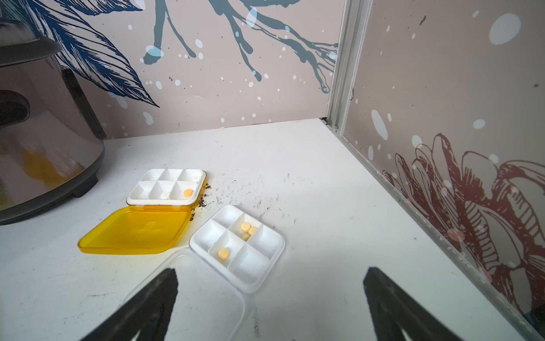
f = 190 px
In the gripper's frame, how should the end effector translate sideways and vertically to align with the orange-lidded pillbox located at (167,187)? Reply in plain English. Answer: Shift 14.9 cm left and 5.6 cm down.
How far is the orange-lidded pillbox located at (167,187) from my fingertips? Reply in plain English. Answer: About 23.1 cm.
